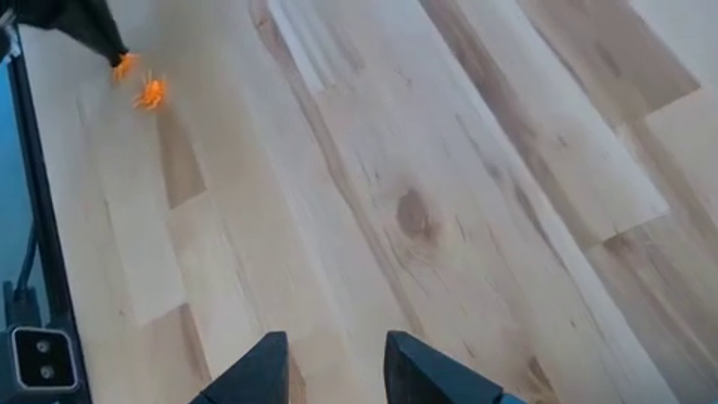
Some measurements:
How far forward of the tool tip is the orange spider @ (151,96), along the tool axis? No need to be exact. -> About 31 cm.
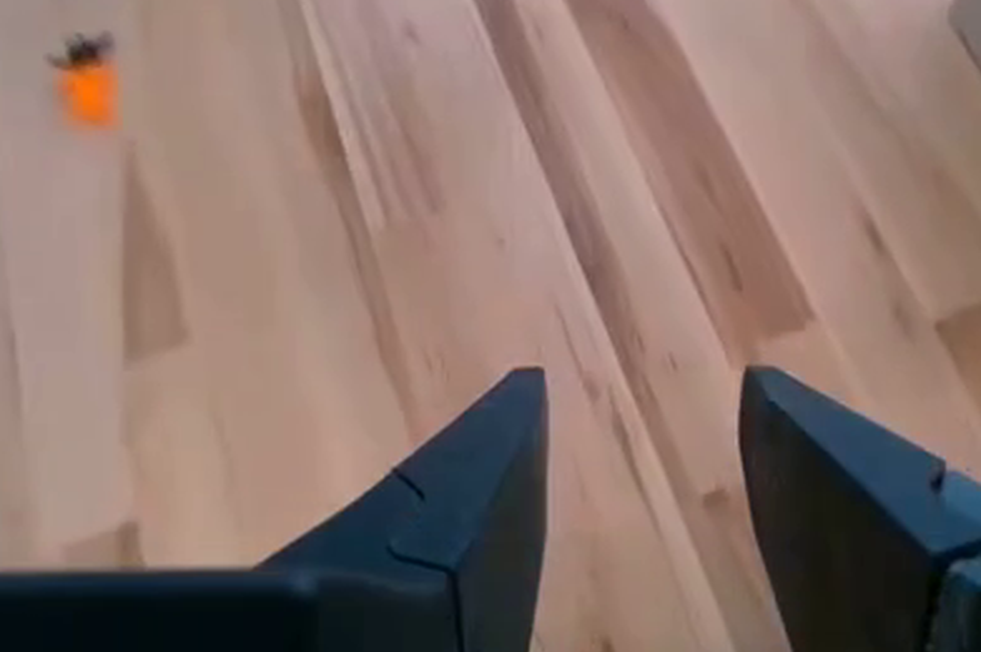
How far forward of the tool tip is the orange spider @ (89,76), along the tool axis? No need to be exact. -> About 34 cm.
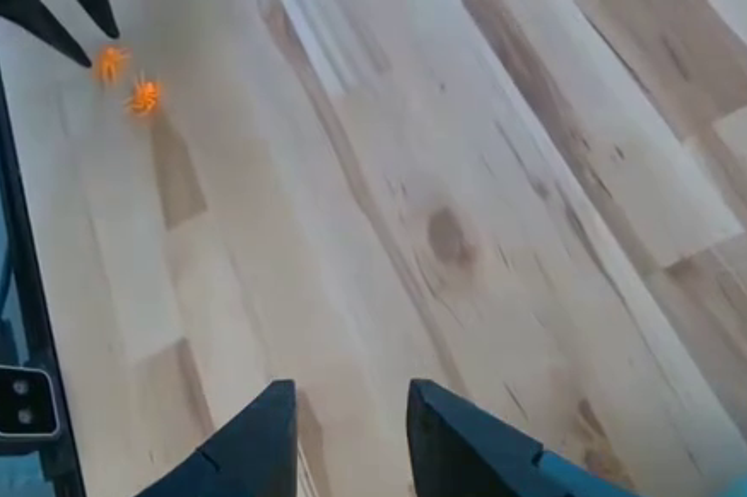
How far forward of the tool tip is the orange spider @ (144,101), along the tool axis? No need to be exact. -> About 31 cm.
